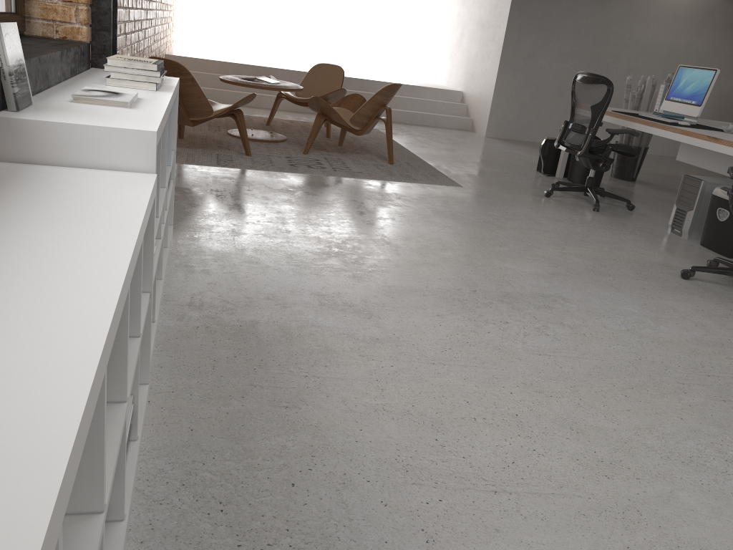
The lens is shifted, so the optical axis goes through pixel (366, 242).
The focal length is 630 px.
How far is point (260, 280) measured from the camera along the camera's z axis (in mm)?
2903

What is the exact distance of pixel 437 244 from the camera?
12.5 ft

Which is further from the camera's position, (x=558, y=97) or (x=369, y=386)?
(x=558, y=97)

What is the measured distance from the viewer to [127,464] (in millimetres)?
1558

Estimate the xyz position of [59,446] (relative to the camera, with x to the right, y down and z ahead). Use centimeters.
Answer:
(-31, 21, 64)

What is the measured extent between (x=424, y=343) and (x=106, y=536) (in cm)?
143

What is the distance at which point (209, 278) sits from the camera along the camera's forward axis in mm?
2848

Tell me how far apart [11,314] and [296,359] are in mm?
1428

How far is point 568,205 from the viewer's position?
5.35 m

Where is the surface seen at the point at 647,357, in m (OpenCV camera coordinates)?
(1.19, 0.49, 2.68)

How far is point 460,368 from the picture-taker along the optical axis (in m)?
2.36

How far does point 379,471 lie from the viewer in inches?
68.4

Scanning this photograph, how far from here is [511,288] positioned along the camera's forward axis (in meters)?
3.26

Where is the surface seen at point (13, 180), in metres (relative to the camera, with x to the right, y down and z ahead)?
(-0.83, -0.15, 1.50)

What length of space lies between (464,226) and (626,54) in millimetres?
6301

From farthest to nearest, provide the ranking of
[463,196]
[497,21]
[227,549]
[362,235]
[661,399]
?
[497,21] > [463,196] > [362,235] > [661,399] > [227,549]

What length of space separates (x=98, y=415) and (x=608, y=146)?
198 inches

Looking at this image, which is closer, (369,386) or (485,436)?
(485,436)

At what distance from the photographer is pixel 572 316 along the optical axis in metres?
3.01

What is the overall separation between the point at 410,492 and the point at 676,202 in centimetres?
406

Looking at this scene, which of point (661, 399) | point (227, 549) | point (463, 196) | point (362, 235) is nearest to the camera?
point (227, 549)

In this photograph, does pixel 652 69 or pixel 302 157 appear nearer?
pixel 302 157

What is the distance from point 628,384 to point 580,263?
151cm
